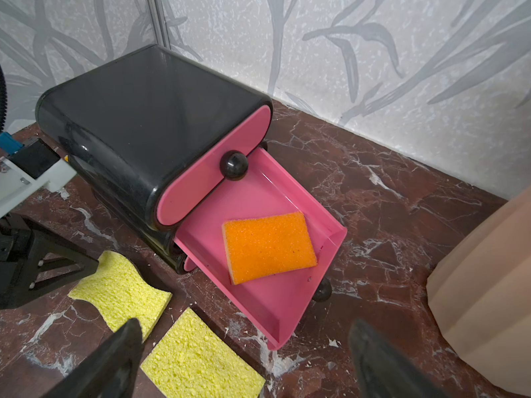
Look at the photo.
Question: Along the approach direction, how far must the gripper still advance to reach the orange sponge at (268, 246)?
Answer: 0.169 m

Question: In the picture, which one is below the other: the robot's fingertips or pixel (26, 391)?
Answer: pixel (26, 391)

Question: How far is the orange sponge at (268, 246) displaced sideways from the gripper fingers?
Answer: 0.030 m to the right

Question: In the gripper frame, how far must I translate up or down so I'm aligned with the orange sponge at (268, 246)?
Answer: 0.088 m down

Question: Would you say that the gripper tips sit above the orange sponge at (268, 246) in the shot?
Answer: no

